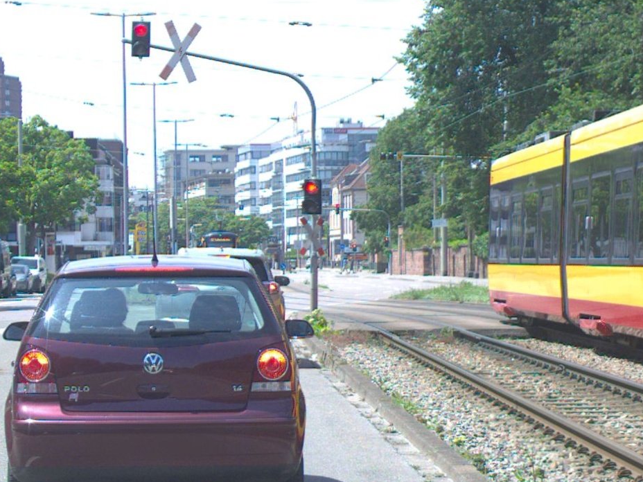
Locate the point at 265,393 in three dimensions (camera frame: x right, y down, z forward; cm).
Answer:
(-29, 78, 1218)

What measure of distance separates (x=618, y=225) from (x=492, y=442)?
16.4m

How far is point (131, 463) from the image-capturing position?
39.5 ft

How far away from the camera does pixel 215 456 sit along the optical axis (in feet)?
39.3

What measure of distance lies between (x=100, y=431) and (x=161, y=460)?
0.35 metres

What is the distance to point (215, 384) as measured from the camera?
12103 millimetres

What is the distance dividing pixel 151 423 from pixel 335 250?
124 feet

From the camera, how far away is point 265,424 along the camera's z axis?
39.9 ft

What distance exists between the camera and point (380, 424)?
20939mm

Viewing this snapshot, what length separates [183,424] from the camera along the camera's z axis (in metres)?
12.0

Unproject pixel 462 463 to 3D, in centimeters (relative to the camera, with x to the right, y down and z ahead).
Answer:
(98, 153, 1642)

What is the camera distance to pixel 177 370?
12079 millimetres

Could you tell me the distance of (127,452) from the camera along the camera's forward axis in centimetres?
1200

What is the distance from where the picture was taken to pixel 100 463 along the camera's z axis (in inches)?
475

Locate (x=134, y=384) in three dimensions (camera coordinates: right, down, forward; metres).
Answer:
(-0.95, 0.72, 12.08)
